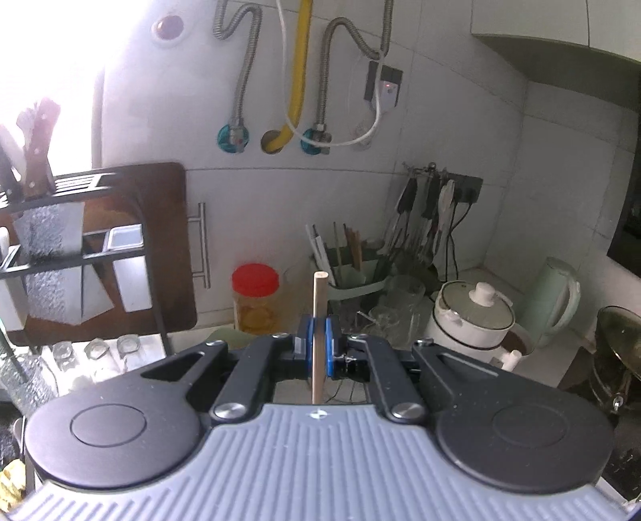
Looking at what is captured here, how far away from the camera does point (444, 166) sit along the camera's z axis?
0.76m

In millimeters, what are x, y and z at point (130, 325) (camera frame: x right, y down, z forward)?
(-334, 127, 443)

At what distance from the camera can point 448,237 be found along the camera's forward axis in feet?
2.93

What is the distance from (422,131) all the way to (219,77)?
49.0cm

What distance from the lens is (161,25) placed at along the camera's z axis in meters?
0.32

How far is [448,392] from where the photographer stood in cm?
6.5

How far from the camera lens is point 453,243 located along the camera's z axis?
908 mm

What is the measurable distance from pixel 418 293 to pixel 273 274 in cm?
29.7

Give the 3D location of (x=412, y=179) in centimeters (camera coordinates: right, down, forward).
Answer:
(20.8, -16.5, 63.9)

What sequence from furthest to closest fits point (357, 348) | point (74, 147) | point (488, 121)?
point (488, 121) > point (74, 147) > point (357, 348)

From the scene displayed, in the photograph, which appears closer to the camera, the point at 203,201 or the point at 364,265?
the point at 203,201

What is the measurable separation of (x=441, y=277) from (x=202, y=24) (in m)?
0.96

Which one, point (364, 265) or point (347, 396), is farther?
point (364, 265)

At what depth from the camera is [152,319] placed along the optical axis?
0.46 m

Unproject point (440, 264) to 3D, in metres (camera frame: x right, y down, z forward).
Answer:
(0.395, 0.036, 0.926)

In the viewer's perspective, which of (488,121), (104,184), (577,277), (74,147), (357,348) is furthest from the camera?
(488,121)

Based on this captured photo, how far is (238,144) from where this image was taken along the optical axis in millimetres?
473

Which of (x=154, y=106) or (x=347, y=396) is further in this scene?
(x=347, y=396)

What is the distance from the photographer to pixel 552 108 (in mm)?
732

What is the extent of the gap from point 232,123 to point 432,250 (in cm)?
56.3

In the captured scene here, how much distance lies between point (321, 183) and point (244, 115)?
213 mm

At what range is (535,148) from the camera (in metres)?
0.84

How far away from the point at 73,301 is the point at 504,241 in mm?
1284
